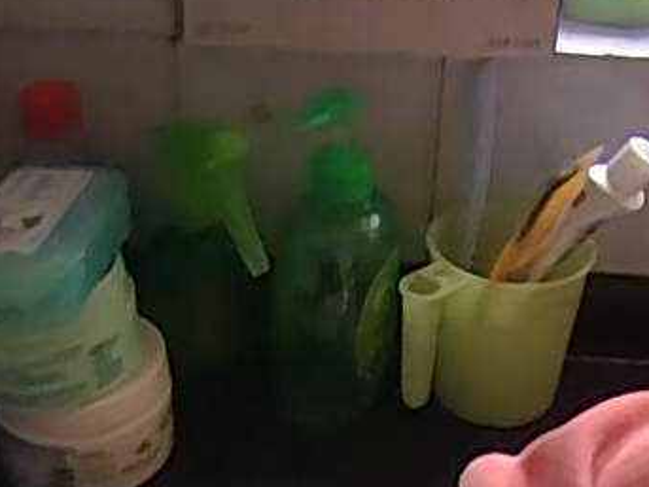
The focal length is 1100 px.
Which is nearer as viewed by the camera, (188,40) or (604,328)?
(188,40)

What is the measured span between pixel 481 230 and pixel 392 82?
100 mm

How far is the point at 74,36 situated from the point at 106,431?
0.698ft

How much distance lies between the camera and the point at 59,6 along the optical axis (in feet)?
1.89

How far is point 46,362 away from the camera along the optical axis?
1.650 ft

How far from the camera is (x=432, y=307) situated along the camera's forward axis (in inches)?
21.50

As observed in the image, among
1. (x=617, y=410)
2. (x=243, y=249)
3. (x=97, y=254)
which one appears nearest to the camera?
(x=617, y=410)

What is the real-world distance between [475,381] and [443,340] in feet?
0.13

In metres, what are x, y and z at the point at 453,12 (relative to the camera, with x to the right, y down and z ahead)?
(0.066, -0.119, 0.567)

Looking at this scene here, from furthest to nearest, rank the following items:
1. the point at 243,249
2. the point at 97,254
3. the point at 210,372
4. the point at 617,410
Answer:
1. the point at 210,372
2. the point at 243,249
3. the point at 97,254
4. the point at 617,410

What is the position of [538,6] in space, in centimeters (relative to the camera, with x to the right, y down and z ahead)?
(11.0, -12.1, 56.3)

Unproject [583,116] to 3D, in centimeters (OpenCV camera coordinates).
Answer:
(14.2, -6.9, 60.1)

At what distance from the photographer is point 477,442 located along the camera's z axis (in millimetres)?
608

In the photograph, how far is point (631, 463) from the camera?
1.077 ft

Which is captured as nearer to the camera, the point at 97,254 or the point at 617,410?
the point at 617,410

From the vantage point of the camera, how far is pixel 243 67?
1.964 ft

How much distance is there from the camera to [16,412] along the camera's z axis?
52.2 cm

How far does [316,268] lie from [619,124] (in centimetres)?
18.5

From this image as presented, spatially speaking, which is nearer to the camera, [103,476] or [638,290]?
[103,476]

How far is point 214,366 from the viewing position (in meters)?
0.61

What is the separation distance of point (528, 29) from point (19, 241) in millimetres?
278

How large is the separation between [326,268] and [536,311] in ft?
0.37

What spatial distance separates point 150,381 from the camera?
21.68 inches
